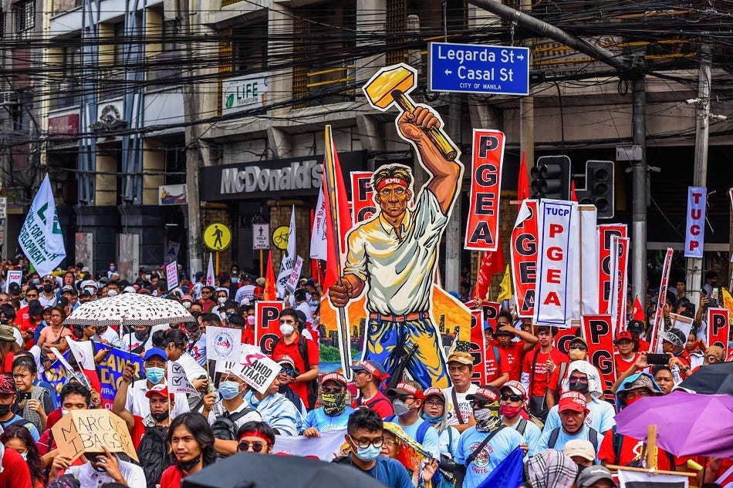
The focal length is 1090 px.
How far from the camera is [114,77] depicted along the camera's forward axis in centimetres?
3350

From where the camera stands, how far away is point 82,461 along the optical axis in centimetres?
618

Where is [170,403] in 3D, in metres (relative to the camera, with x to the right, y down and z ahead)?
(-1.39, 1.13, 7.73)

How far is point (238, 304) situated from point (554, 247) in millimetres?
6001

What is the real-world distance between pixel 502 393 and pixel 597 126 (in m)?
12.5

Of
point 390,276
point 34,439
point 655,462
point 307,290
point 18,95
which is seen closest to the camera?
point 655,462

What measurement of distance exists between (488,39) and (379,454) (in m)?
9.41

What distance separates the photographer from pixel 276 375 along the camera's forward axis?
7992 millimetres

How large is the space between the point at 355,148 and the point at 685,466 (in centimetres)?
1717

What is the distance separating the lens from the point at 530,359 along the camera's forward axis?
34.0 ft

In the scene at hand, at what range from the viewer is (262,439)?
607cm

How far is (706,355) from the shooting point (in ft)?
34.9

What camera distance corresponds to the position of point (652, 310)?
16.0 m

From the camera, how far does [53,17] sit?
35.9m

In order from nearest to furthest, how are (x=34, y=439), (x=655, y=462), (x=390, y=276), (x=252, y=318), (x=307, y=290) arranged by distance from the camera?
(x=655, y=462), (x=34, y=439), (x=390, y=276), (x=252, y=318), (x=307, y=290)

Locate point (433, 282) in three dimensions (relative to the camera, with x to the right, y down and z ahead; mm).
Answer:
(599, 346, 9773)

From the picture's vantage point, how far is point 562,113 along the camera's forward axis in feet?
61.6

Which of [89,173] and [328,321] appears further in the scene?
[89,173]

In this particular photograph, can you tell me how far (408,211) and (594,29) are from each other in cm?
395

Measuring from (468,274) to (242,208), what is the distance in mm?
9195

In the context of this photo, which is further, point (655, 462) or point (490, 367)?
point (490, 367)

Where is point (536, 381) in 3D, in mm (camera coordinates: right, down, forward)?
(1594, 1294, 10195)

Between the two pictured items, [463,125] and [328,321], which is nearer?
[328,321]
